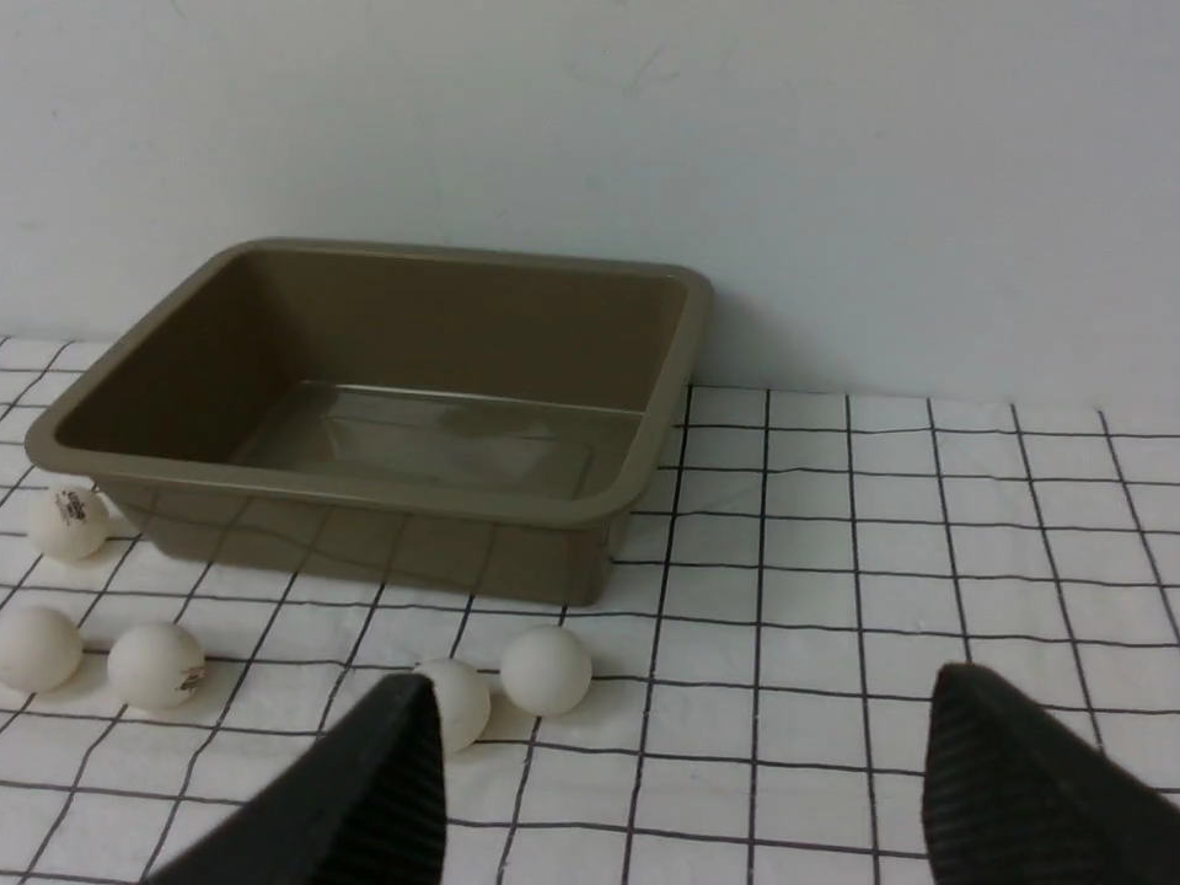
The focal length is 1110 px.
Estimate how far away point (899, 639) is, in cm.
52.6
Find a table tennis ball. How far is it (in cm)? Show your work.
Location: (547, 665)
Endpoints: (508, 696), (582, 647)
Span in pixels = sqrt((582 - 508)**2 + (696 - 647)**2) = 89 px
Physical span ~ 3.8 cm
Distance = focal length * physical span / span in pixels = 1110 * 3.8 / 89 = 47.4 cm
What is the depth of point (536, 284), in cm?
64.9
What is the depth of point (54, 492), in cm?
58.1
